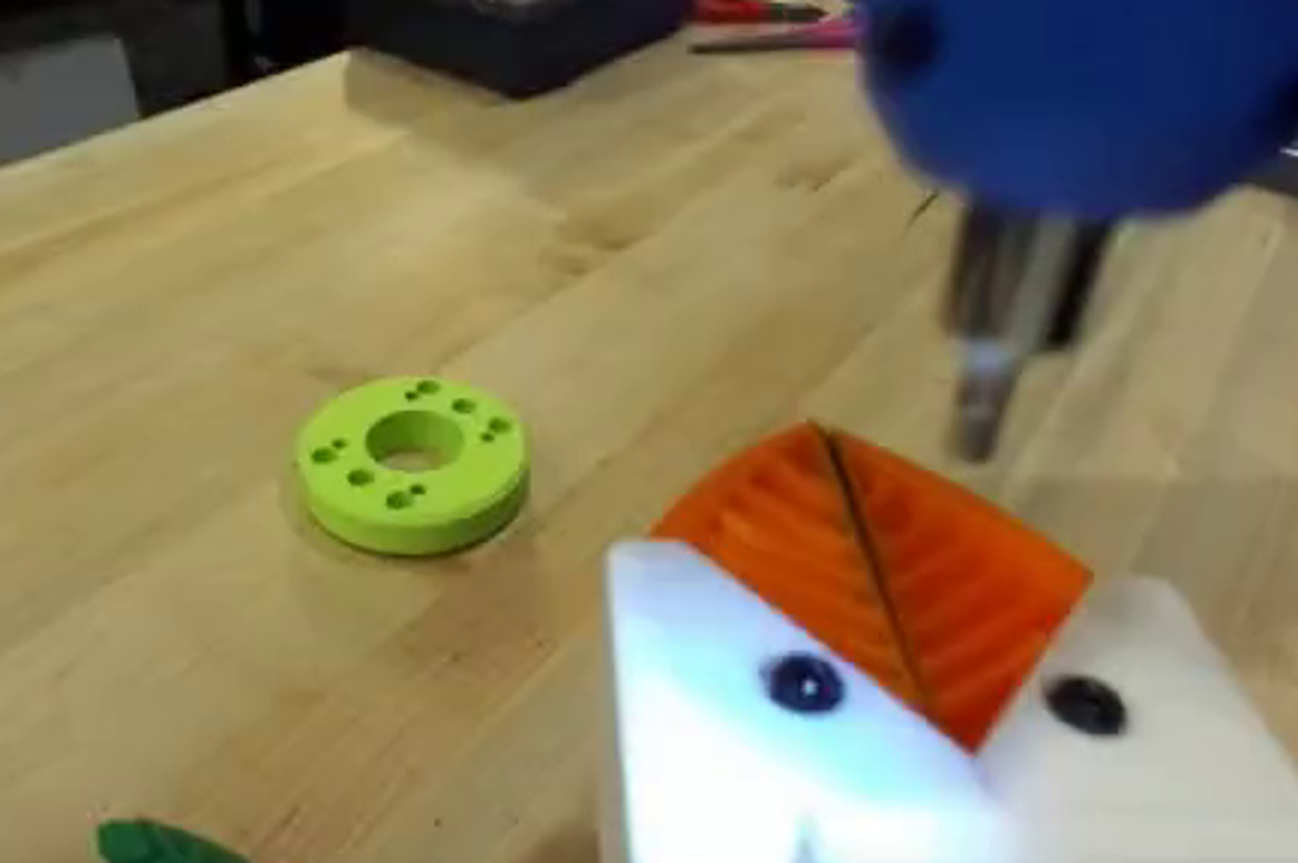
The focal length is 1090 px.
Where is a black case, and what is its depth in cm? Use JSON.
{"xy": [517, 7], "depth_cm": 71.4}
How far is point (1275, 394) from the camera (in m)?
0.517
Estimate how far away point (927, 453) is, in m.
0.464
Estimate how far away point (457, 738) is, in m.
0.338
